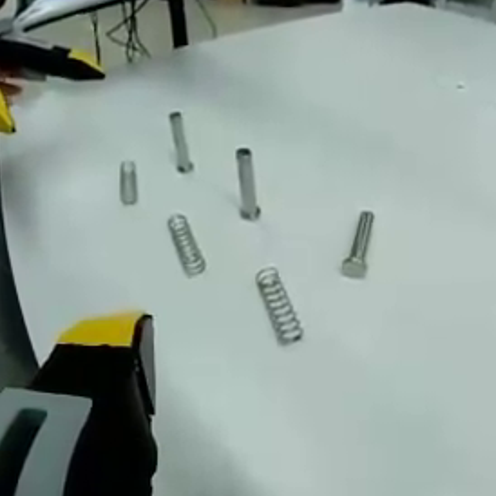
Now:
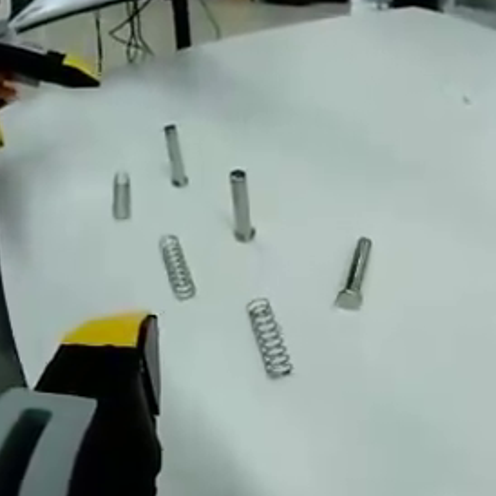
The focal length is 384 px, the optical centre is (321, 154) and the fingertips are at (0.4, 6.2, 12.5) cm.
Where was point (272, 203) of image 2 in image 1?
[276, 185]
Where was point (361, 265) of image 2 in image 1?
[364, 236]
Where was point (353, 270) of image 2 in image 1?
[357, 241]
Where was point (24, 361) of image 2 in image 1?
[34, 344]
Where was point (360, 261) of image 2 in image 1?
[363, 233]
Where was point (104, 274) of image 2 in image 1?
[112, 258]
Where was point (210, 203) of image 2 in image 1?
[216, 186]
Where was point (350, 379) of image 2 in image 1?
[358, 343]
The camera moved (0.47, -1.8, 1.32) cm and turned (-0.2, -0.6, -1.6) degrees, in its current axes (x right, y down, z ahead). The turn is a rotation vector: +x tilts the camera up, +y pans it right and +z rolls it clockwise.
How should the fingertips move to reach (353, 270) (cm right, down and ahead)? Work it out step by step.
Same point in image 1: (357, 241)
Lens distortion: too large to triangulate
Estimated depth ≈ 25.7 cm
Right of the camera ≈ 2.3 cm
Down from the camera ≈ 8.1 cm
From the fingertips = (right, down, depth) − fingertips = (2.3, 8.1, 25.7) − (0.4, 6.2, 12.5) = (1.9, 1.9, 13.2) cm
Between the fingers? no
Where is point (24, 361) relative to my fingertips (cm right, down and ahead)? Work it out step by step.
Same point in image 1: (34, 344)
Lens distortion: too large to triangulate
Estimated depth ≈ 17.0 cm
Right of the camera ≈ -19.9 cm
Down from the camera ≈ 13.9 cm
From the fingertips = (right, down, depth) − fingertips = (-19.9, 13.9, 17.0) − (0.4, 6.2, 12.5) = (-20.3, 7.7, 4.5) cm
Between the fingers? no
